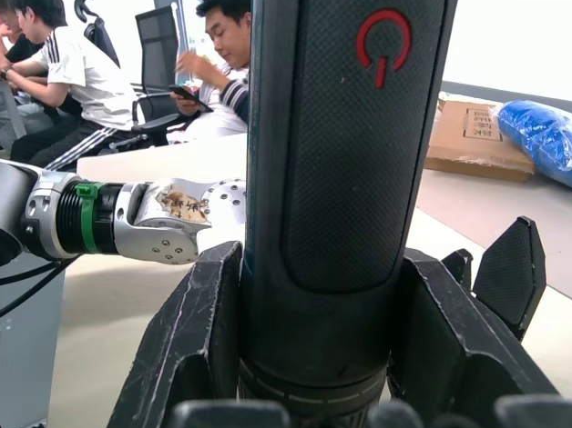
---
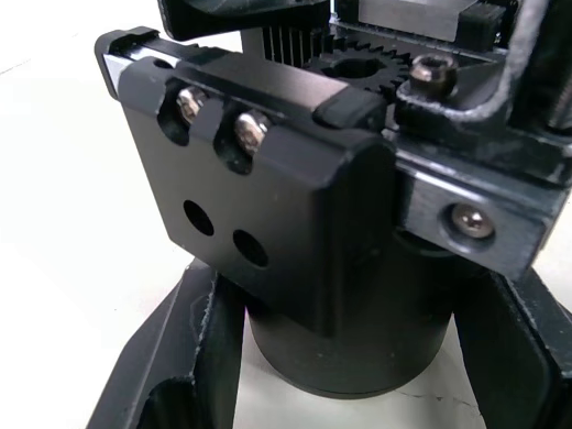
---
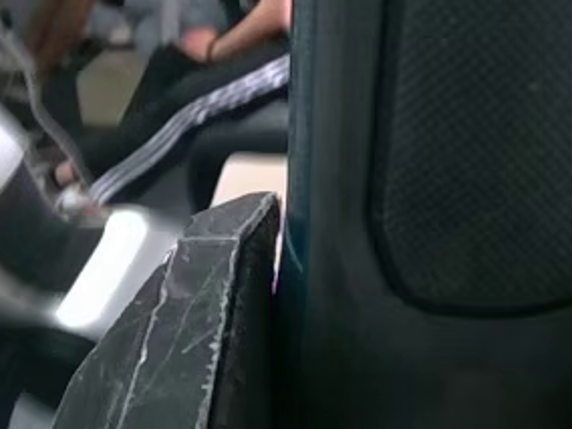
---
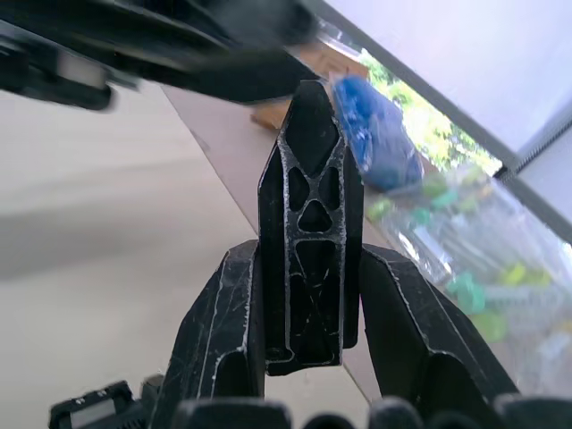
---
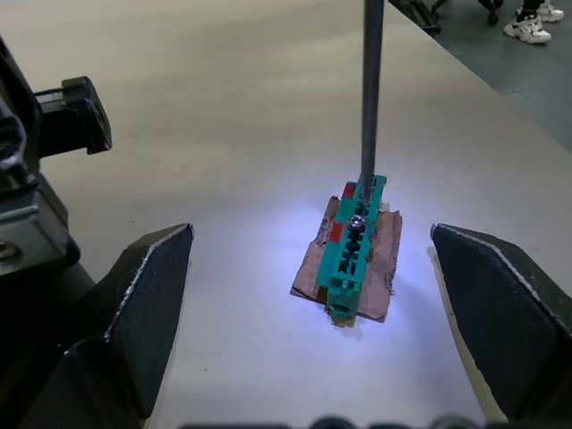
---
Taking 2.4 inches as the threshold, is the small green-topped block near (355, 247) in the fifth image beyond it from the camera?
yes

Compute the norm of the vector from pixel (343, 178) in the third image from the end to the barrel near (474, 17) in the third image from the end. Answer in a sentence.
The distance from pixel (343, 178) in the third image from the end to the barrel near (474, 17) in the third image from the end is 0.7 inches.

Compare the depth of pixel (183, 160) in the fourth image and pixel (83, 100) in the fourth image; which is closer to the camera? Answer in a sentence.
Depth-wise, of pixel (183, 160) in the fourth image and pixel (83, 100) in the fourth image, the nearer is pixel (83, 100) in the fourth image.

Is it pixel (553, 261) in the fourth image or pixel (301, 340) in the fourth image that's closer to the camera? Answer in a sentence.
Out of pixel (553, 261) in the fourth image and pixel (301, 340) in the fourth image, closest to the camera is pixel (301, 340) in the fourth image.

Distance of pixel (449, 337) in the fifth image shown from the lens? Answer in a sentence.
The camera is separated from pixel (449, 337) in the fifth image shown by 3.6 inches.

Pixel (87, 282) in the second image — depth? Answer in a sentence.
From where the picture was taken, pixel (87, 282) in the second image is about 4.5 inches away.

